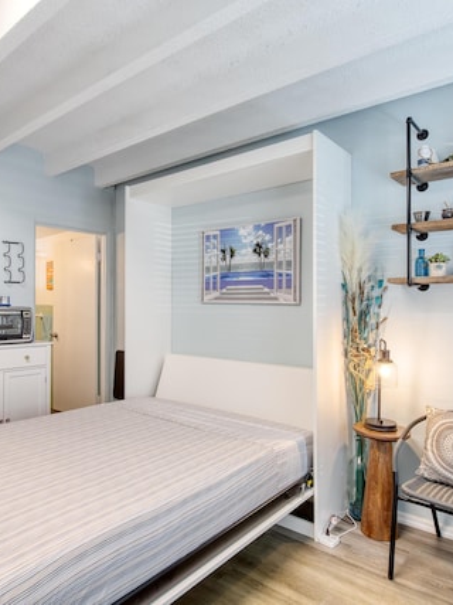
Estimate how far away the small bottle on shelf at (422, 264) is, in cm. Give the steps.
Edges: (421, 248), (421, 277)
True span ≈ 16.9 cm
Apparent span = 277 - 248 = 29 px
Focal length ≈ 430 px
Distance from the camera = focal length × true span / apparent span = 430 × 16.9 / 29 = 250.6 cm
